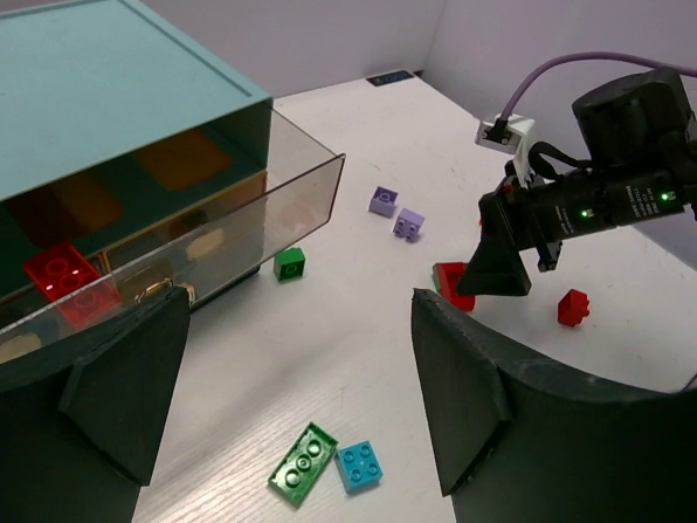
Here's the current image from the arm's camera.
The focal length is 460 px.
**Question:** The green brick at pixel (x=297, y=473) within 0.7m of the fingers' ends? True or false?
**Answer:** True.

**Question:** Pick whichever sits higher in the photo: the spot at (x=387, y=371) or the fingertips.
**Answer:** The fingertips.

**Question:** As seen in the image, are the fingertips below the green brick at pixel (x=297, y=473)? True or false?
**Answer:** False.

